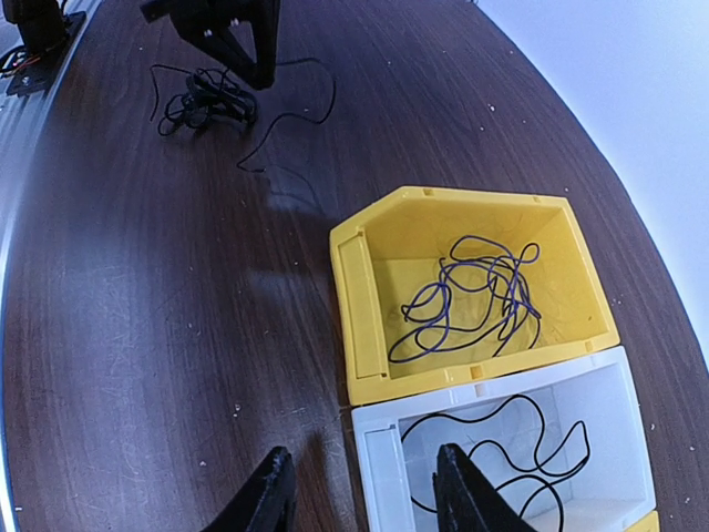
Operator: Determine whether the gripper, moving straight ahead, would miss the yellow bin seen at 388,249 by more than 0.9 centimeters. Is it so?
Robot: yes
Operator: Versus the white bin seen at 589,388, is the yellow bin seen at 388,249 further right or further left in the image?
Robot: left
Operator: Would going 20 centimeters forward leave the gripper's fingertips short of the white bin seen at 589,388?
Robot: no
Operator: Looking at the frame, which way is the white bin seen at 589,388 from the yellow bin seen at 388,249, up or down?
Robot: down
